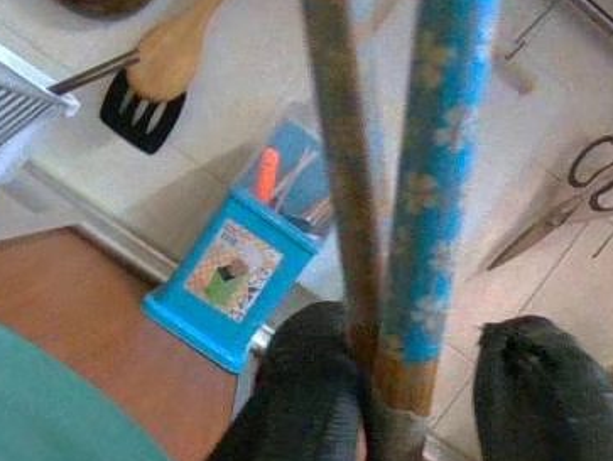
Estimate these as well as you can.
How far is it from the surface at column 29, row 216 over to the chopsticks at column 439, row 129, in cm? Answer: I get 65.3 cm.
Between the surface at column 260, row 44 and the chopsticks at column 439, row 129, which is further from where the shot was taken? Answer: Probably the surface at column 260, row 44.
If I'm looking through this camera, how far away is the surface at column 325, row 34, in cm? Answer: Around 7.1 cm.
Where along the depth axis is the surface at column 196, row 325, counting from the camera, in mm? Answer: About 659 mm from the camera.
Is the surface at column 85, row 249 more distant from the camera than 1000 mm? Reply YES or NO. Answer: NO
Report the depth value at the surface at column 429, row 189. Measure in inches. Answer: 2.7 in, roughly.
